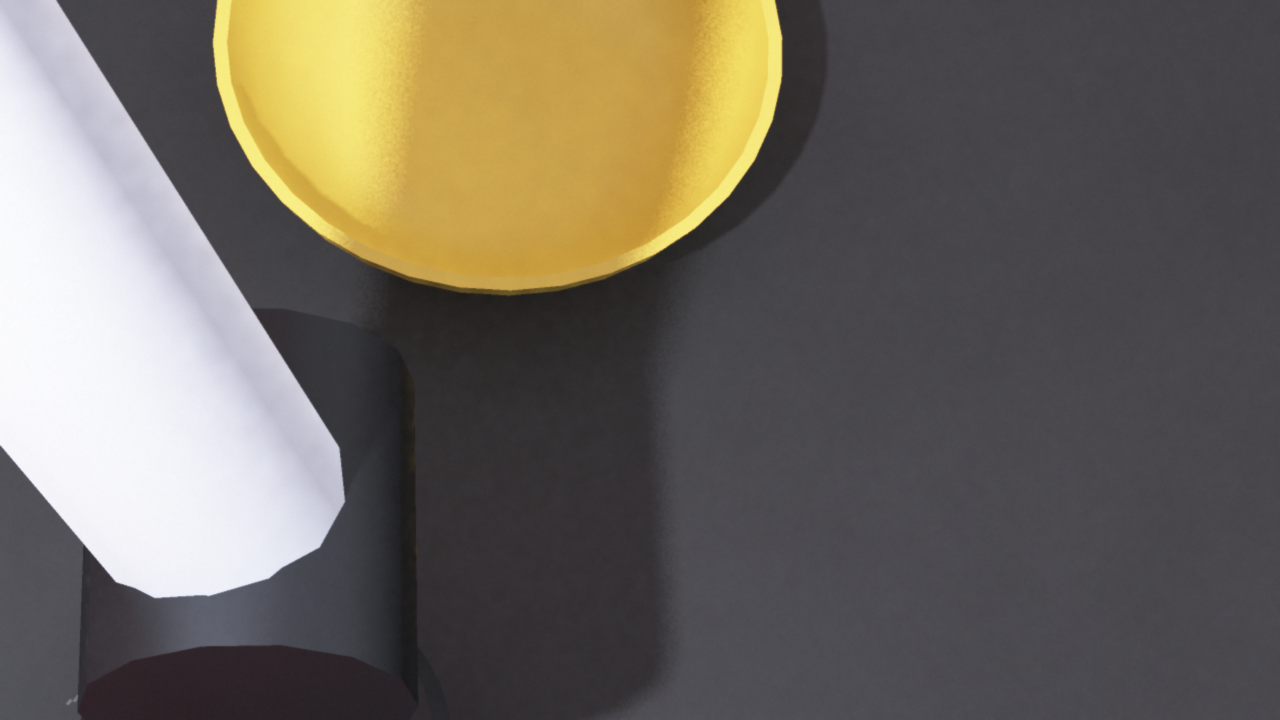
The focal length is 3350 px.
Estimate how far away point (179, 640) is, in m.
0.543
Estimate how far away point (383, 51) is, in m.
0.778
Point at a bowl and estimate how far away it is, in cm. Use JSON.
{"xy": [500, 126], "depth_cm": 77.1}
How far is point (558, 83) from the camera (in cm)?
77.7
